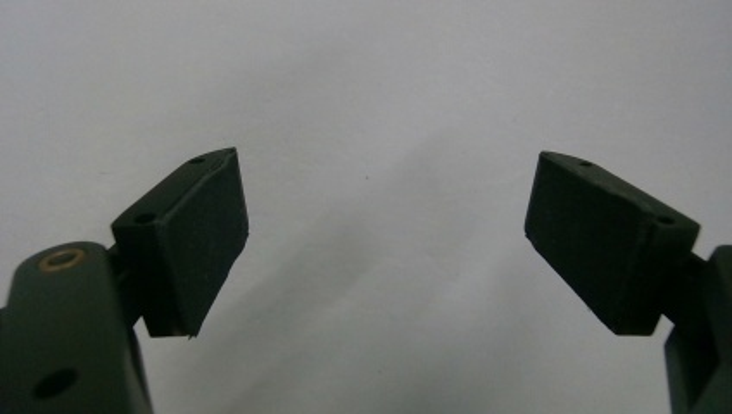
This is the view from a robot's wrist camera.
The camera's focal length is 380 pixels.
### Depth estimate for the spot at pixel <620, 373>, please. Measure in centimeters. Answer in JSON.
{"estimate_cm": 13.6}

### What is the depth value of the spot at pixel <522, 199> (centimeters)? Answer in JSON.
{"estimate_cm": 15.7}

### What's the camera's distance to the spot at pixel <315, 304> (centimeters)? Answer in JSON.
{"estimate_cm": 13.8}

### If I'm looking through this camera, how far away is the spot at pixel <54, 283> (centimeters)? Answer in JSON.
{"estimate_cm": 6.0}

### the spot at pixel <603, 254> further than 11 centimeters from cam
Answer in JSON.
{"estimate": false}

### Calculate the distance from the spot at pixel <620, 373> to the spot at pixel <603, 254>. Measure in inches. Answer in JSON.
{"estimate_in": 3.5}

